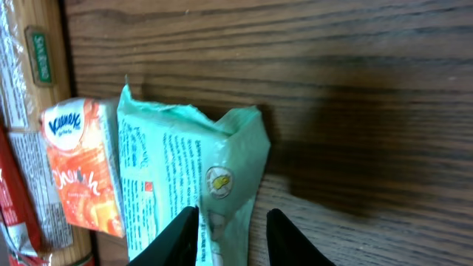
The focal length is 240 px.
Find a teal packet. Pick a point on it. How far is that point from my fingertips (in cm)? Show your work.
Where the fingertips would meet: at (233, 220), depth ~ 9.5 cm
Teal packet: at (185, 171), depth ~ 9.9 cm
Ahead = object depth - fingertip depth = 9.9 - 9.5 = 0.4 cm
Right of the fingertips ~ -2.0 cm
Down from the fingertips ~ -1.9 cm
Straight-line distance = sqrt(ahead**2 + right**2 + down**2) = sqrt(0.4**2 + (-2.0)**2 + (-1.9)**2) = 2.8 cm
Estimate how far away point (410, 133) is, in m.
0.085
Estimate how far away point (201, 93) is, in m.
0.119
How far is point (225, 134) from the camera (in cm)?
9.4
